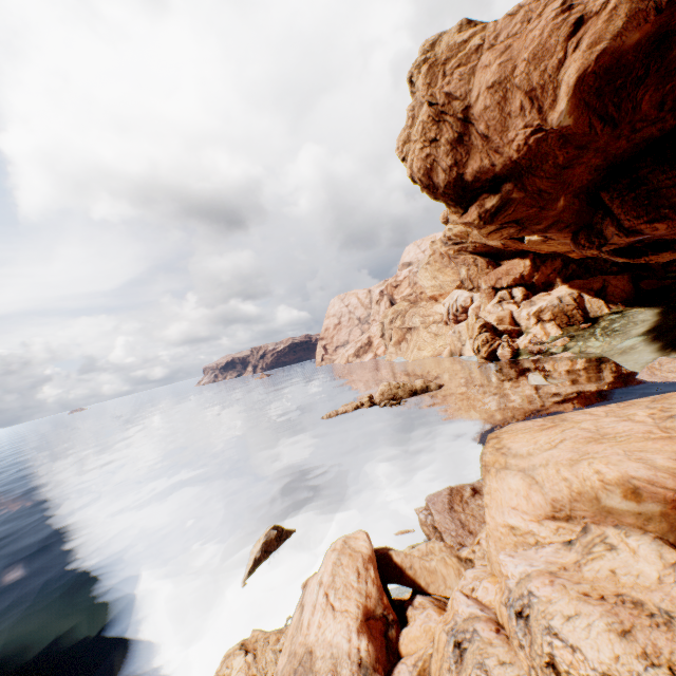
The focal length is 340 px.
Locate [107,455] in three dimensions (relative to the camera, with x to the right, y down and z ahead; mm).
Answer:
(-40542, 20688, 59375)

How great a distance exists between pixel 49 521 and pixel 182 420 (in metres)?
46.6

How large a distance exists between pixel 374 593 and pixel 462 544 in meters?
8.74

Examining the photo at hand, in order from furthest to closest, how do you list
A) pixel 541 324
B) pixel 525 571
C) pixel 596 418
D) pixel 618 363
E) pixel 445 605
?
pixel 541 324 > pixel 618 363 > pixel 445 605 > pixel 596 418 > pixel 525 571

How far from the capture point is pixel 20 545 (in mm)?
28781

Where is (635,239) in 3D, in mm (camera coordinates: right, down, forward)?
(25827, -8578, 29359)

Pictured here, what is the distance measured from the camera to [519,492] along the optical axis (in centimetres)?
589

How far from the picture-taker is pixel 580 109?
22.2 m

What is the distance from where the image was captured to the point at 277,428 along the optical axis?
4778cm

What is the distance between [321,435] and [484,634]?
1369 inches

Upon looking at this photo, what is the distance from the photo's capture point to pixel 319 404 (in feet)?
189

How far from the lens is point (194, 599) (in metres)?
16.5

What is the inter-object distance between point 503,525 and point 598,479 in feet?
6.29

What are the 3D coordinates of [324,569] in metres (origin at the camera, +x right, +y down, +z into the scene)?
(-0.28, 4.96, 7.23)

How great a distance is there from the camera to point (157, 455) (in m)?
49.4

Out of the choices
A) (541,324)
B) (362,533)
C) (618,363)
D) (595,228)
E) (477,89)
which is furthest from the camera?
(541,324)

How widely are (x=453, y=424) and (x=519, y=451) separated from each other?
26.8m

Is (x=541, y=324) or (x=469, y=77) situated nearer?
(x=469, y=77)

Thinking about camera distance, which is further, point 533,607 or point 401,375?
point 401,375

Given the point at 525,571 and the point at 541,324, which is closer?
the point at 525,571

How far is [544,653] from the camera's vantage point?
3.98m

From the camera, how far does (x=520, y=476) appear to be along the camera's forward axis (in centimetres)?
604

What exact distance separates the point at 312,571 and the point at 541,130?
31211mm
